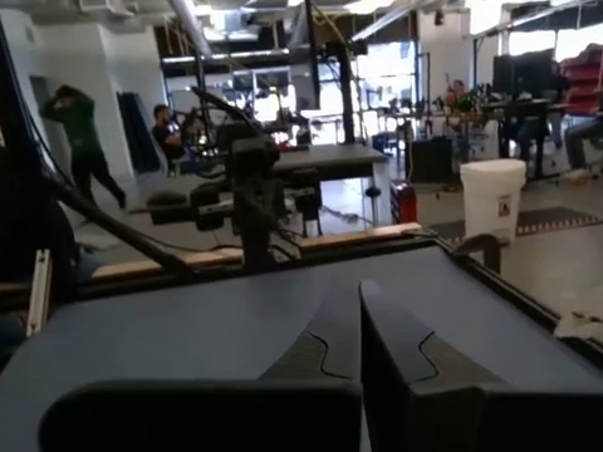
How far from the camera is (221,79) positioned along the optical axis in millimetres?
4913

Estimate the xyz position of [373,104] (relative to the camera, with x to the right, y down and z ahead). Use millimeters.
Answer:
(914, -1526, 5098)

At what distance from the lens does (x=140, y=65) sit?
4.95 m

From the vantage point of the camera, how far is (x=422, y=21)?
4.81m

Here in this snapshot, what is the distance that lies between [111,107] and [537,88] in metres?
4.83

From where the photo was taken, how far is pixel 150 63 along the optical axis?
4.95m

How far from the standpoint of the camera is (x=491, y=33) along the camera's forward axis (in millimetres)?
4740

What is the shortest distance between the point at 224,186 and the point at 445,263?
0.43m

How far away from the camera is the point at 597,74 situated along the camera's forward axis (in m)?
4.14

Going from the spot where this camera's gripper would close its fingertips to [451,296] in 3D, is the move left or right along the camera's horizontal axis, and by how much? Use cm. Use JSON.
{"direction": "right", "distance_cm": 22.2}

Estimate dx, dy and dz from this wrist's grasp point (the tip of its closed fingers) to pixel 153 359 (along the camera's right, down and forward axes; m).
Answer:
(-0.213, 0.161, 0.445)

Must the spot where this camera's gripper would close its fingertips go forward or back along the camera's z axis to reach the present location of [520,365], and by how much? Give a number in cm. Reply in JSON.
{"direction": "forward", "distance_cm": 35.0}

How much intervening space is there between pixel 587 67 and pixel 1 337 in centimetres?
532.9

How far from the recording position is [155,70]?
4.98 m

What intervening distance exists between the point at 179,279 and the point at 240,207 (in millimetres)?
288

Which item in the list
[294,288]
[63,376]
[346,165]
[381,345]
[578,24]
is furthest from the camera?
[578,24]

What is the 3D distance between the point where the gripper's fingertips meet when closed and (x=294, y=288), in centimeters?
62.1

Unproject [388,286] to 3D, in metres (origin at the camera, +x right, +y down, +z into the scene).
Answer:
(0.149, 0.104, 0.688)

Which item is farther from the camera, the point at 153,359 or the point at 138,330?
the point at 138,330

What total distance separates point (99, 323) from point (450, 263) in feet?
2.03

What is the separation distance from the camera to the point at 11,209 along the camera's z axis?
2.441ft

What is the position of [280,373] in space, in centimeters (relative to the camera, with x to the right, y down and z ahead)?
(-0.3, 2.2, 6.0)

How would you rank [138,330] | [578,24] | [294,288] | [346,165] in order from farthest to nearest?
1. [578,24]
2. [346,165]
3. [294,288]
4. [138,330]

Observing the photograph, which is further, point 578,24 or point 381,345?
point 578,24

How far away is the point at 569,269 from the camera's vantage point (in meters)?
2.46

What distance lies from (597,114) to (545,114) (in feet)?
1.94

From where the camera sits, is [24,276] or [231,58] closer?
[24,276]
